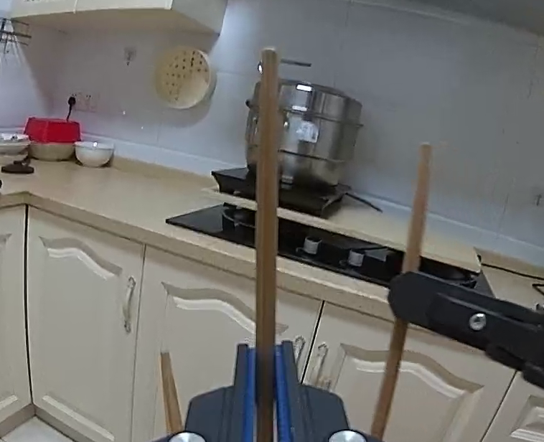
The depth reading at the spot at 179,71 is 1.4 meters.
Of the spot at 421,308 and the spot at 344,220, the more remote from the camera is the spot at 344,220.
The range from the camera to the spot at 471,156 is 1.2 meters.
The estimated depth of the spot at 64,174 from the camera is 1.3 meters.
